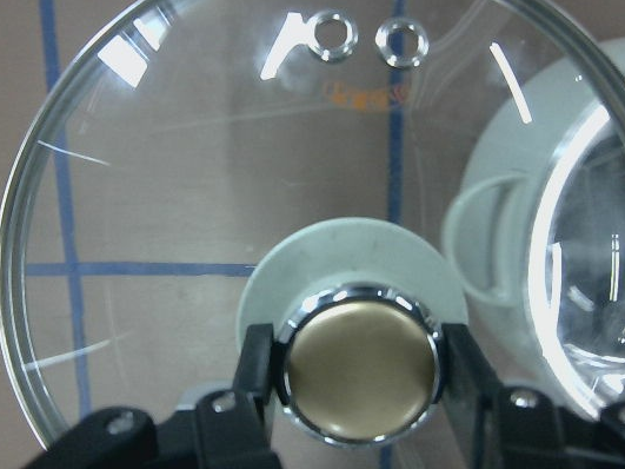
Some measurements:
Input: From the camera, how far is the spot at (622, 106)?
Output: roughly 19.6 centimetres
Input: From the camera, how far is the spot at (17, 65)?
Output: roughly 39.1 centimetres
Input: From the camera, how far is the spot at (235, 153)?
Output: roughly 39.8 centimetres
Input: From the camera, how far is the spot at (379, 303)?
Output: roughly 13.7 centimetres
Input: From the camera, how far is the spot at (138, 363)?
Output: roughly 43.0 centimetres
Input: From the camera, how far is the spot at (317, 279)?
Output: roughly 15.3 centimetres
